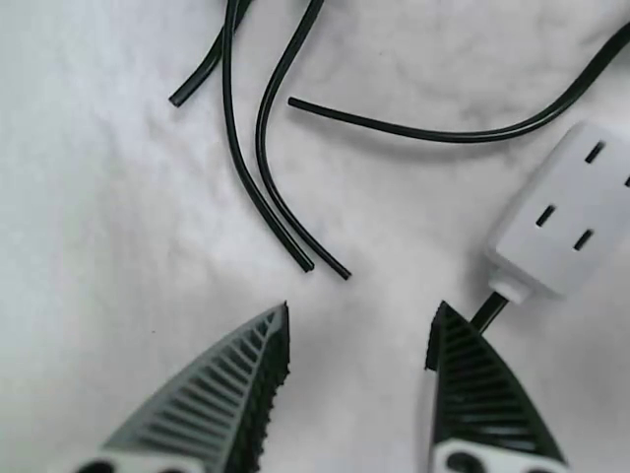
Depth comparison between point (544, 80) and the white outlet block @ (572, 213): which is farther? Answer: point (544, 80)
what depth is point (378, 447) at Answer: roughly 152 mm
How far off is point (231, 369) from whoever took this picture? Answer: roughly 99 mm
